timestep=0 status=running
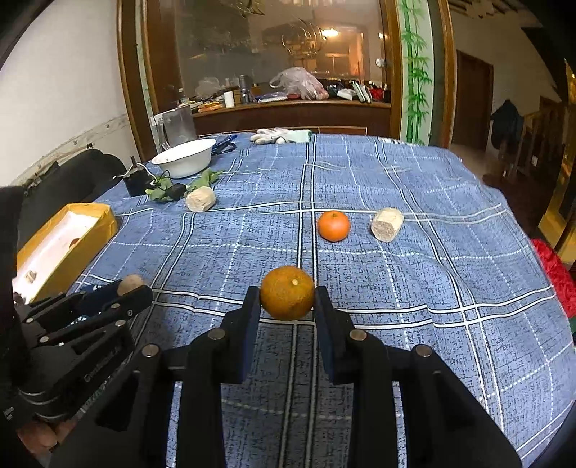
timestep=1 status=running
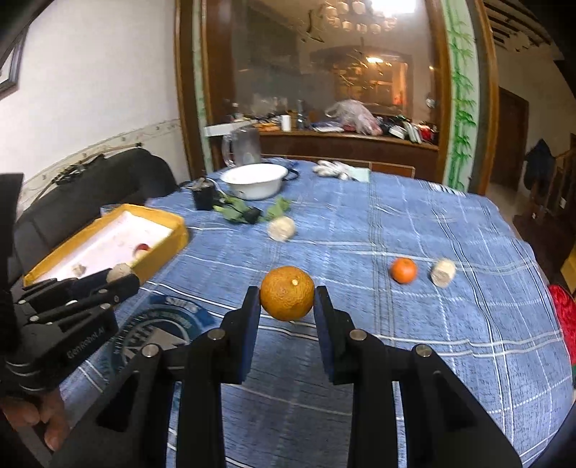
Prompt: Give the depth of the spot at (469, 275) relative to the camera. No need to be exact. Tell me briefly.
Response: Depth: 244 mm.

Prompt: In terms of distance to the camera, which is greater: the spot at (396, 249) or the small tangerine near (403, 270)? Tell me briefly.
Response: Probably the spot at (396, 249).

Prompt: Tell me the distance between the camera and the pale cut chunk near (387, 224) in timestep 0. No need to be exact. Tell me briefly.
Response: 214 mm, roughly.

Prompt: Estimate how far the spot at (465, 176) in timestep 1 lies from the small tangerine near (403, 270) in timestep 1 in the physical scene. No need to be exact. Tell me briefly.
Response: Roughly 1028 mm in a straight line.

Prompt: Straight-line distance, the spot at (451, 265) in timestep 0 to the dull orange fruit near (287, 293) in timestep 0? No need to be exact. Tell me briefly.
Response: Straight line: 192 mm.

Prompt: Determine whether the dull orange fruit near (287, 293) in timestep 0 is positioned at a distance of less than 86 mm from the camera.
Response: No.

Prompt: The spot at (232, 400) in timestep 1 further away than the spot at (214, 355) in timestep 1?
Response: Yes.

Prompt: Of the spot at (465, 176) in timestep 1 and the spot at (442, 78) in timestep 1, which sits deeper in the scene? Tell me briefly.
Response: I'd go with the spot at (465, 176) in timestep 1.

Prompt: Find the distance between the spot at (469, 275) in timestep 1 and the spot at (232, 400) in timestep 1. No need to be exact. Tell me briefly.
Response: About 346 mm apart.

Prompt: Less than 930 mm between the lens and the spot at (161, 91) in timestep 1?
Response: No.

